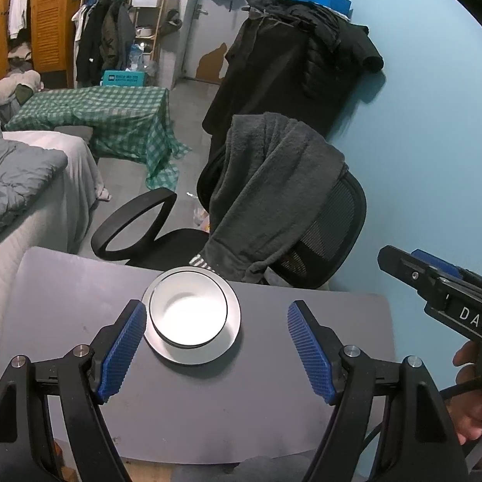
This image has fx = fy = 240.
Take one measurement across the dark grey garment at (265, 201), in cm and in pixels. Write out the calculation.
Actual size ≈ 24.9 cm
Edge pixels: (221, 173), (307, 228)
Apparent size = √((307 − 221)² + (228 − 173)²) = 102 px
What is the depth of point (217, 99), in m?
0.955
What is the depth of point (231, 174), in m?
0.555
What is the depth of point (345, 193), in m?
0.460
